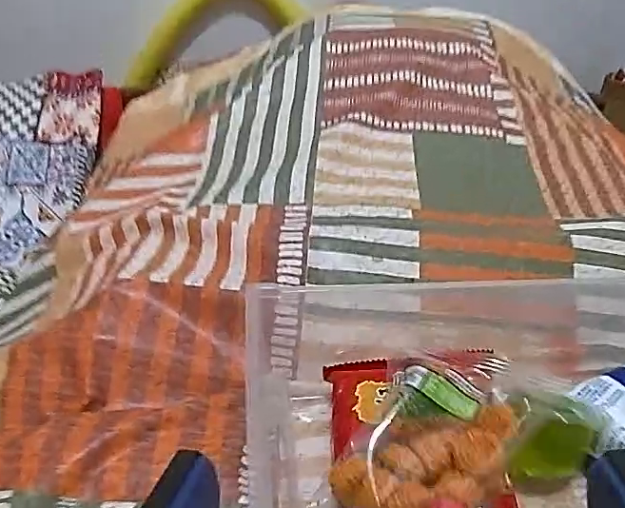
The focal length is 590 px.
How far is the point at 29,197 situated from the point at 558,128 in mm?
738

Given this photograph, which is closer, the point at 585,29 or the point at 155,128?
the point at 155,128

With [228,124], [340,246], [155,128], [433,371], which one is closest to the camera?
[433,371]

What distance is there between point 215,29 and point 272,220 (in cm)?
118.2

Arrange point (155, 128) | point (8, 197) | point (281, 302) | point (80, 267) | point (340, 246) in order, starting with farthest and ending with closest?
point (8, 197) > point (155, 128) > point (80, 267) > point (340, 246) > point (281, 302)

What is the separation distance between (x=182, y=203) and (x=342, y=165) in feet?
0.446

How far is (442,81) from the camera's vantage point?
0.575m

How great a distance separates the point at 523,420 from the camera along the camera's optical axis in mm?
236

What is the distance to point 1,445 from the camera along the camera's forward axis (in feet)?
0.880

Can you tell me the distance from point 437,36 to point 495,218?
0.291m

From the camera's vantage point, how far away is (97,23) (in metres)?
1.408

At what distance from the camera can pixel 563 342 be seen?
35.8 cm

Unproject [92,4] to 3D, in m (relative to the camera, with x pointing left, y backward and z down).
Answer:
(0.598, -1.374, -0.659)

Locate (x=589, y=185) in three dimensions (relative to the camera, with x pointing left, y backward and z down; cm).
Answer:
(-25.0, -49.1, -6.7)

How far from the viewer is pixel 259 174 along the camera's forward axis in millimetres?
477

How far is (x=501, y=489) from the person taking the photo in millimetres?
221

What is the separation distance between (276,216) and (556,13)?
1425mm

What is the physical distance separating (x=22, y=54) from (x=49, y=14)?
0.141 m

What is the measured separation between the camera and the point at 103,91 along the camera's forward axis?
904 mm

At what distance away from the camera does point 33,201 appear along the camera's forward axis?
2.701 ft

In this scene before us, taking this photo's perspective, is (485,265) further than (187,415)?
Yes

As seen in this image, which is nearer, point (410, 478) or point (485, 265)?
point (410, 478)

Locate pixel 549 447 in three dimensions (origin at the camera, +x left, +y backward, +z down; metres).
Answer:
(-0.110, -0.247, 0.090)
